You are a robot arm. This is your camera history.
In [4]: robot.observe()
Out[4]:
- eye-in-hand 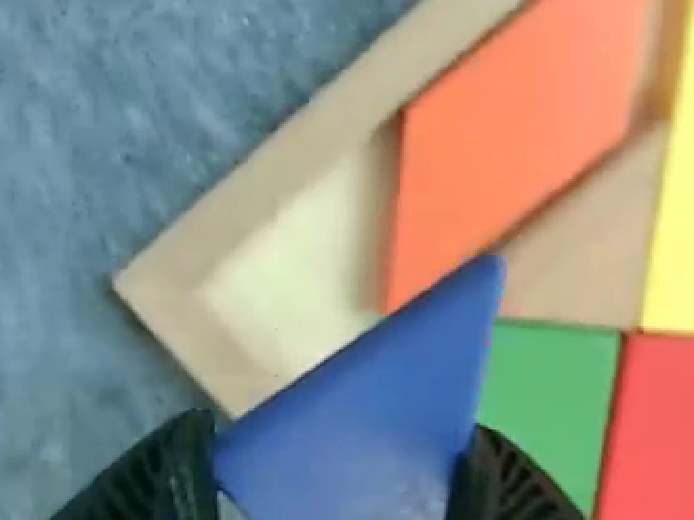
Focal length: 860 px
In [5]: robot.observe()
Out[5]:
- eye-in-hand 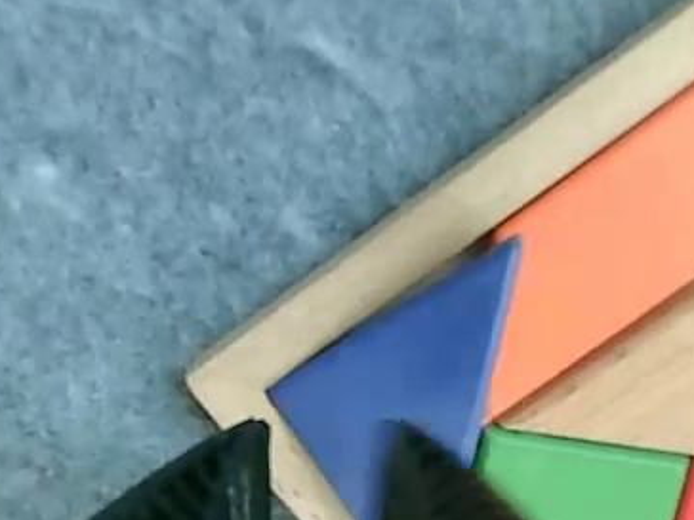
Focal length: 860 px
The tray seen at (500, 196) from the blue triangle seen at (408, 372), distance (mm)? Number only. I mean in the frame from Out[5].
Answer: 31
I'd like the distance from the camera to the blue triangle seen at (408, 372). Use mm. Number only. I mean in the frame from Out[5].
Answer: 139
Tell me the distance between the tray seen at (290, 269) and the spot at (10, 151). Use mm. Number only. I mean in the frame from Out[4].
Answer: 51
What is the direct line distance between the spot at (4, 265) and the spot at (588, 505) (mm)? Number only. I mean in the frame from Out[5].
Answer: 105
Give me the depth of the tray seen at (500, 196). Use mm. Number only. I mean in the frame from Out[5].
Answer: 135
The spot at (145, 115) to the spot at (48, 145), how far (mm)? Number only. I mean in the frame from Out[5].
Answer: 16
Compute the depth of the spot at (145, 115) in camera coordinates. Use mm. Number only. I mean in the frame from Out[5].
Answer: 136
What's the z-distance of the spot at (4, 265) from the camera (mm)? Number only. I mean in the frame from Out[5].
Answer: 141
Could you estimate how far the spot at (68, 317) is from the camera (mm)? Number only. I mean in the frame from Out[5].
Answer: 143
